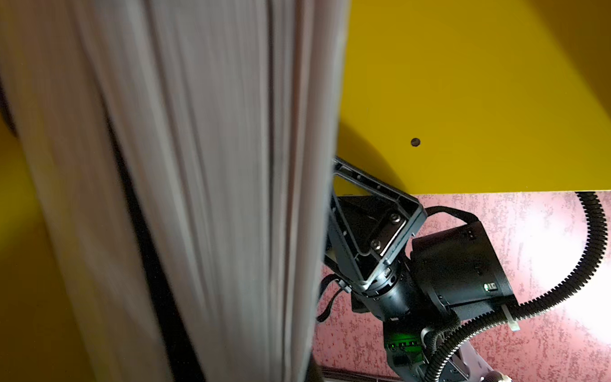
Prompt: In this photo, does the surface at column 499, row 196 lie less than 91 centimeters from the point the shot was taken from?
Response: Yes.

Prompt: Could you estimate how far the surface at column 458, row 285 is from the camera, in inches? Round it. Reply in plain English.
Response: The distance from the camera to the surface at column 458, row 285 is 11 inches.

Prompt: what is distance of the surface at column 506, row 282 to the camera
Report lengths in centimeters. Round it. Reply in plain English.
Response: Looking through the camera, the surface at column 506, row 282 is about 27 centimeters away.

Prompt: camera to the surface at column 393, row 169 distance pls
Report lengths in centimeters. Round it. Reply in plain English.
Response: From the viewpoint of this photo, the surface at column 393, row 169 is 24 centimeters away.

